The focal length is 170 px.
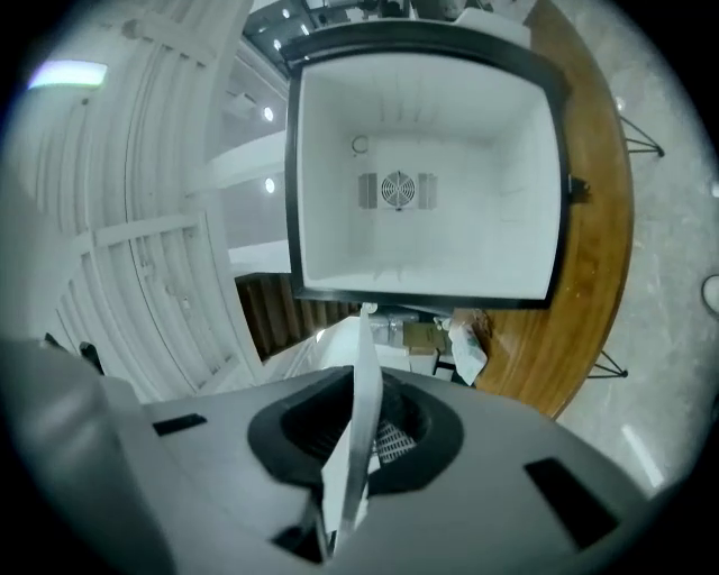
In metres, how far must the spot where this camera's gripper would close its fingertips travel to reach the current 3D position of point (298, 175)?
0.267

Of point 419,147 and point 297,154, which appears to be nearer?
point 297,154

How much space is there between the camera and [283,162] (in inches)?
39.75

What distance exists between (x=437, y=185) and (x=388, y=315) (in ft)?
7.430

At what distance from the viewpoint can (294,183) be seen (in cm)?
23.0

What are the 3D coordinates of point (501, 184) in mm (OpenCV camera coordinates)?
(360, -258, 314)

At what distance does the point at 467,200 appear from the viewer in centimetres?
36.9

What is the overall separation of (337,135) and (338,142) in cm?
1.7

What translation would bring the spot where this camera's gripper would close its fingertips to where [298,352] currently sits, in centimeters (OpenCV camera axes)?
(-128.7, 134.7, 332.7)

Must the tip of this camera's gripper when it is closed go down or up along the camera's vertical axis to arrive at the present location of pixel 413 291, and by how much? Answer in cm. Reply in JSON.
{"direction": "up", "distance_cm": 4.7}

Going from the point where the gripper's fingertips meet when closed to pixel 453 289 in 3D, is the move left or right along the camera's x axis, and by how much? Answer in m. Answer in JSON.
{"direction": "right", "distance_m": 0.154}

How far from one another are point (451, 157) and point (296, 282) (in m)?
0.479

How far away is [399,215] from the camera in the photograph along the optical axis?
416mm

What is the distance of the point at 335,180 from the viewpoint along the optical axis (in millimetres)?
352

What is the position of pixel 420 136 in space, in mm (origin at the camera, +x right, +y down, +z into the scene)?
(161, -391, 341)

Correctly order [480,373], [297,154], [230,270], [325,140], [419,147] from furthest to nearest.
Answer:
[230,270] → [480,373] → [419,147] → [325,140] → [297,154]

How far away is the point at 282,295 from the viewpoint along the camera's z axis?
2548 millimetres

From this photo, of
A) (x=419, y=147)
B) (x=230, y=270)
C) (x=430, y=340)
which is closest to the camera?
(x=419, y=147)

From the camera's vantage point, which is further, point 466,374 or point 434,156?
point 466,374

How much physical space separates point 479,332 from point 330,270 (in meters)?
0.552

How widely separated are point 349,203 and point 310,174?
7.58 inches

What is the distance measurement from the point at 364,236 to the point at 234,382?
2741mm

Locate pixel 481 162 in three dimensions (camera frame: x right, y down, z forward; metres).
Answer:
(0.318, -0.324, 0.324)

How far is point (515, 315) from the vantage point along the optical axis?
13.67 inches

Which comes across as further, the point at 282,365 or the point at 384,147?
the point at 282,365

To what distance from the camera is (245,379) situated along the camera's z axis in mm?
2131

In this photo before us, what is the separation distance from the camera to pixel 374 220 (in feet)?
1.417
